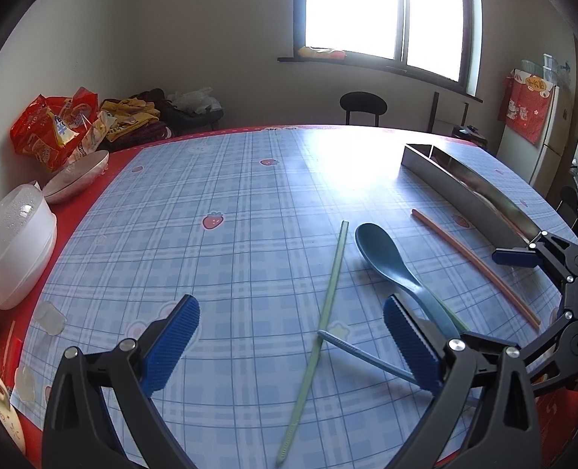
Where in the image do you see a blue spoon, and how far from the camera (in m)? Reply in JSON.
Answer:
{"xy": [390, 255], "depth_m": 0.197}

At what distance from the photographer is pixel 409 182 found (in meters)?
0.328

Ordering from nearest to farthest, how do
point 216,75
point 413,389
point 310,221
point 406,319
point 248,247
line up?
point 406,319
point 413,389
point 248,247
point 310,221
point 216,75

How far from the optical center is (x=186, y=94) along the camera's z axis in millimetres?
826

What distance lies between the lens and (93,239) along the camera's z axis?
0.227 meters

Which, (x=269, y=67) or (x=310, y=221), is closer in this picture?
(x=310, y=221)

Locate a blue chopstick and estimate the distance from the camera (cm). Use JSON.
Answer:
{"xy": [367, 356], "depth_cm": 13.7}

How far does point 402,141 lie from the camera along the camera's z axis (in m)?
0.485

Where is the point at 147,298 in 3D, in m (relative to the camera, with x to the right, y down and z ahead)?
(-0.126, 0.057, 0.173)

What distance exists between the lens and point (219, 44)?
0.836 metres

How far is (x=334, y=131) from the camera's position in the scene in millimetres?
504

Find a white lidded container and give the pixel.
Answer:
(15, 248)

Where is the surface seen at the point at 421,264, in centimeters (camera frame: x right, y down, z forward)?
(13.3, 3.0, 20.3)

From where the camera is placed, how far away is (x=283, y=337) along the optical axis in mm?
154

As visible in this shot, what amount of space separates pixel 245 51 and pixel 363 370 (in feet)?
4.261

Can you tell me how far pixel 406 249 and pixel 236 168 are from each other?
0.893 ft

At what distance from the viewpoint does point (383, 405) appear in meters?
0.111

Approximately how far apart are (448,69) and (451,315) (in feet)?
6.386

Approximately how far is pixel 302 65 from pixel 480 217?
1.155 metres

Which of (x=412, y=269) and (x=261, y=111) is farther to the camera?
(x=261, y=111)

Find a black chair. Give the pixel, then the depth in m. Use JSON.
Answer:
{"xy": [364, 105], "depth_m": 0.997}

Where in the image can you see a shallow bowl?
(77, 175)

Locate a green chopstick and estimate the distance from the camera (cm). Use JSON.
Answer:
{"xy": [328, 300], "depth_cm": 17.7}
